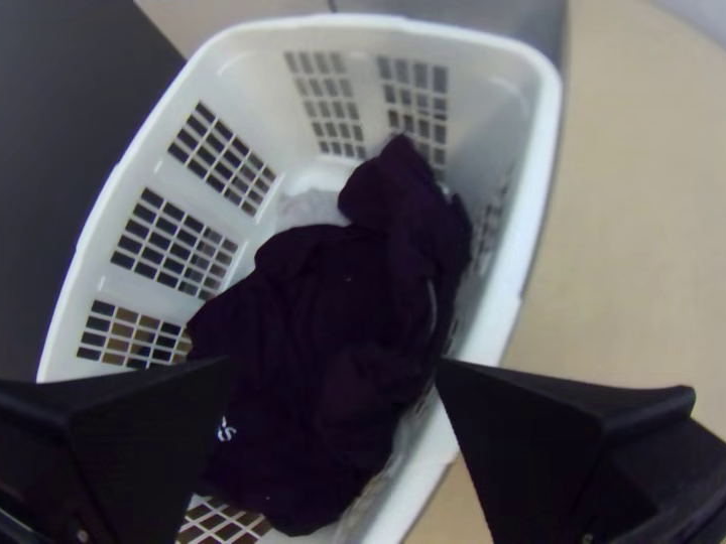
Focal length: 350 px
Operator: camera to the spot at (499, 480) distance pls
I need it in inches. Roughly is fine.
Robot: ~3 inches
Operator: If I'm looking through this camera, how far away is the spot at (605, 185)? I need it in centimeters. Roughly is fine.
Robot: ~19 centimeters
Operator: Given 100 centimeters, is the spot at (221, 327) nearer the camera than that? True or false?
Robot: true
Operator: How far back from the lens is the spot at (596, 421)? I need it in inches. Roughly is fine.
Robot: ~2 inches
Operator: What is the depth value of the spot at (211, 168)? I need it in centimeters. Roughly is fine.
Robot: ~41 centimeters
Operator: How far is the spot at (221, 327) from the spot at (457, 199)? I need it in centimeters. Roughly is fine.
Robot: ~35 centimeters
